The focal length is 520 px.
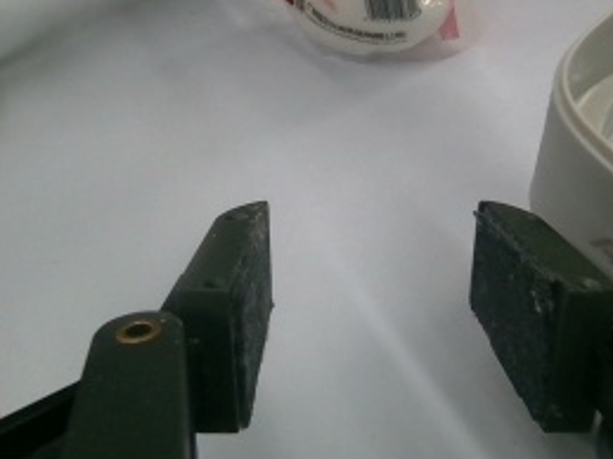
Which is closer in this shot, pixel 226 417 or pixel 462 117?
pixel 226 417

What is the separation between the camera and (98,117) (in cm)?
29.4

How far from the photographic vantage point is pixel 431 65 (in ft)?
0.818

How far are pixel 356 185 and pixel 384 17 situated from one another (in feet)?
0.260

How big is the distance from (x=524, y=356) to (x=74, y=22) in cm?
38.0

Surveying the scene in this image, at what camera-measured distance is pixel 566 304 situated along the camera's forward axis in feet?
0.227

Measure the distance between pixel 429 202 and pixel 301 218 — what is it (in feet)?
0.175

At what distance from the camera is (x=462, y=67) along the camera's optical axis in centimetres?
24.3

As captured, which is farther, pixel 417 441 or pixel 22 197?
pixel 22 197

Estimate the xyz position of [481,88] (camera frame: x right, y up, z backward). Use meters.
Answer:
(0.081, 0.065, -0.232)

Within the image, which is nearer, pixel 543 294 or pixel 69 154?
pixel 543 294

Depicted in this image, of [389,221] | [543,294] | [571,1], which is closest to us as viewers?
[543,294]

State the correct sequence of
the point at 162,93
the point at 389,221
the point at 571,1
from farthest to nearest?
1. the point at 162,93
2. the point at 571,1
3. the point at 389,221

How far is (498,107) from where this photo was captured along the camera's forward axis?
22.3cm

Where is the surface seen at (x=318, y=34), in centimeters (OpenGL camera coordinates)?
(0.6, 10.0, -26.0)

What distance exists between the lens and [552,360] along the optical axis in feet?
0.237

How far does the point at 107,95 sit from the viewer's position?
30.4 centimetres

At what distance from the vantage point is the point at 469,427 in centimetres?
15.5

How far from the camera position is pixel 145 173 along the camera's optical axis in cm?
25.9

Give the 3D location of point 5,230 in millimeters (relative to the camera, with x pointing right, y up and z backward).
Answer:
(-149, 0, -262)

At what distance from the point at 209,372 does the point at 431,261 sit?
0.427 ft

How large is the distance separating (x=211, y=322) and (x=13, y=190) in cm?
25.0

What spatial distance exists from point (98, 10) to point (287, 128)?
20.6 cm
